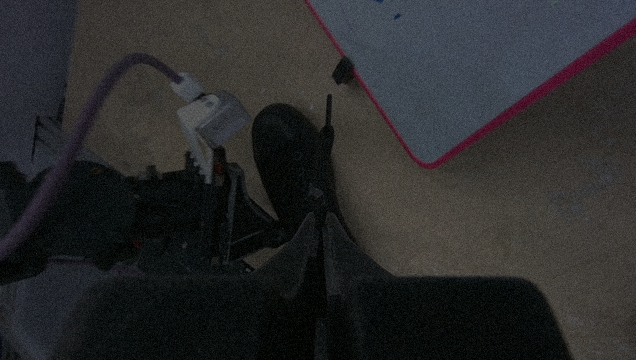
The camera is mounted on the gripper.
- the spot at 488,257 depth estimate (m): 0.32
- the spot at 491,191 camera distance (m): 0.31
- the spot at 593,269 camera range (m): 0.28
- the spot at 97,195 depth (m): 0.22
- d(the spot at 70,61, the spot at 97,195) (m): 0.51
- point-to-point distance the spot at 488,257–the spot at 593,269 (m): 0.08
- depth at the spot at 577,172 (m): 0.28
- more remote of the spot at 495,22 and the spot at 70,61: spot at 70,61
